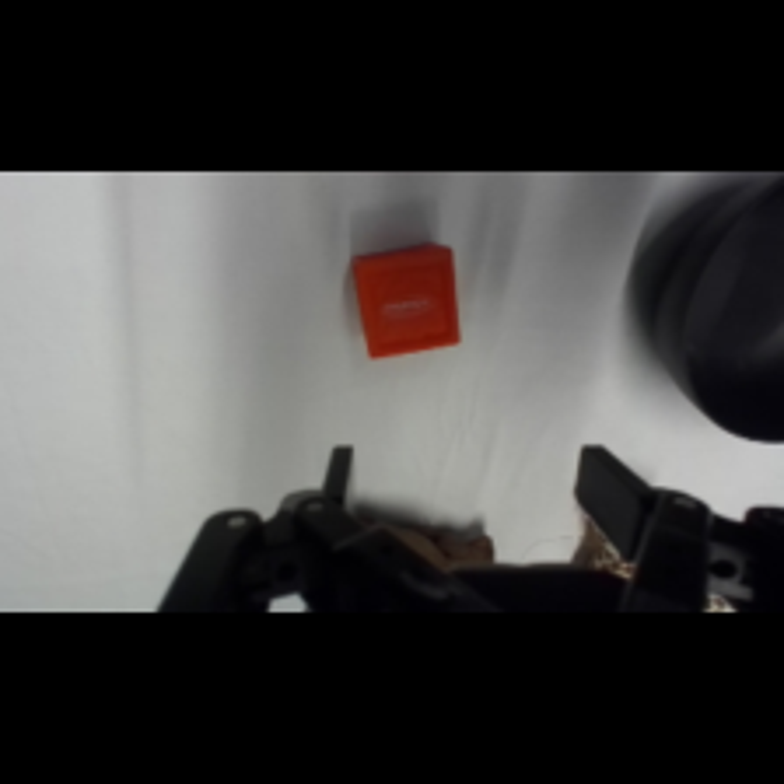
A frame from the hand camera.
- Width of the red cube please. In inches, please.
= 2.0
- depth of the red cube
In inches, please.
= 9.3
